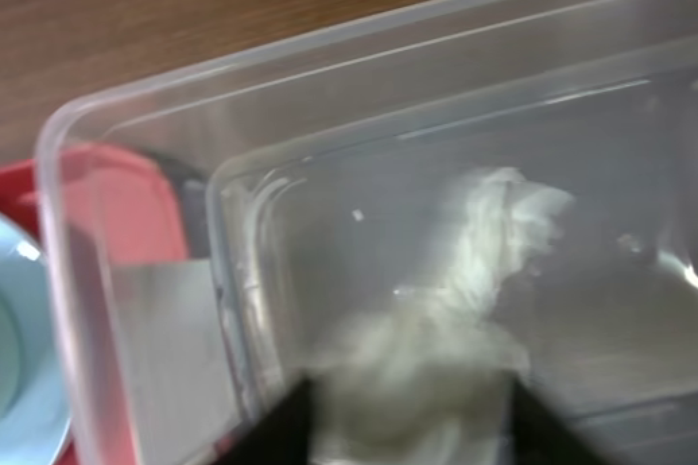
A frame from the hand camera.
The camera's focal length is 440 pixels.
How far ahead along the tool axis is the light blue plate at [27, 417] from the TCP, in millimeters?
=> About 100 millimeters.
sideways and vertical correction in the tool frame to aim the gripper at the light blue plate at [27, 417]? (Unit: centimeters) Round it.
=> 21 centimeters left, 12 centimeters down.
